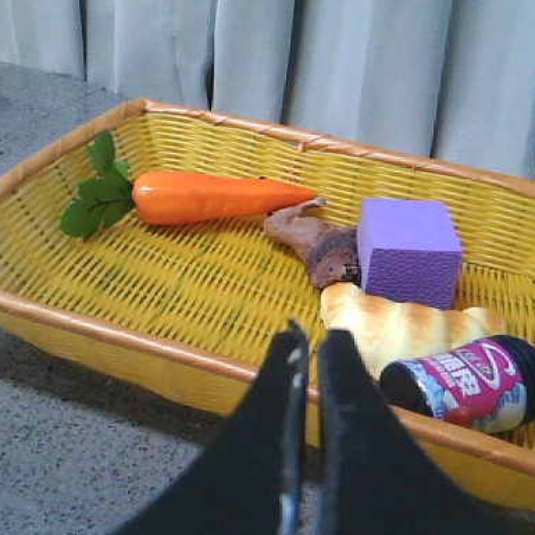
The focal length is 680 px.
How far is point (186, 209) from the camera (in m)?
0.497
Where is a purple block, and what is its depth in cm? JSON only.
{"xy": [409, 239], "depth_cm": 43.5}
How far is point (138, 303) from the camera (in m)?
0.433
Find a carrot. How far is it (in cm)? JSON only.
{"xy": [168, 198], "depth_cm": 49.3}
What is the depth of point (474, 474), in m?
0.303
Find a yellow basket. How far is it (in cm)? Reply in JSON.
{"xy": [174, 311], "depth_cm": 43.1}
